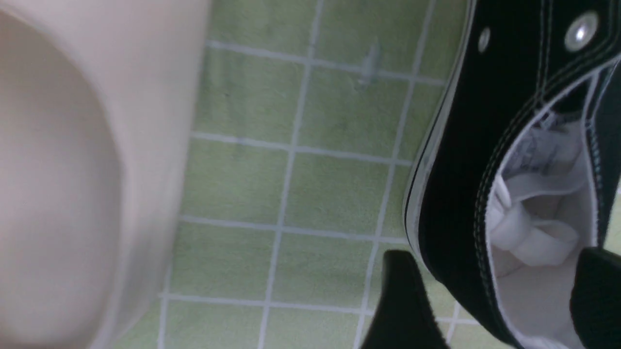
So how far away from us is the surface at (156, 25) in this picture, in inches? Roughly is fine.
5 in.
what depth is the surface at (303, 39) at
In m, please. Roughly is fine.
0.19 m.
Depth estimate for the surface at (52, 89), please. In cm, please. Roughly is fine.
17 cm.
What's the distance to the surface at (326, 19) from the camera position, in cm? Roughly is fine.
19 cm.
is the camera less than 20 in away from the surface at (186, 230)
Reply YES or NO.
YES.
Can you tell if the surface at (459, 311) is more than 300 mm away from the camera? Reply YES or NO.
NO.
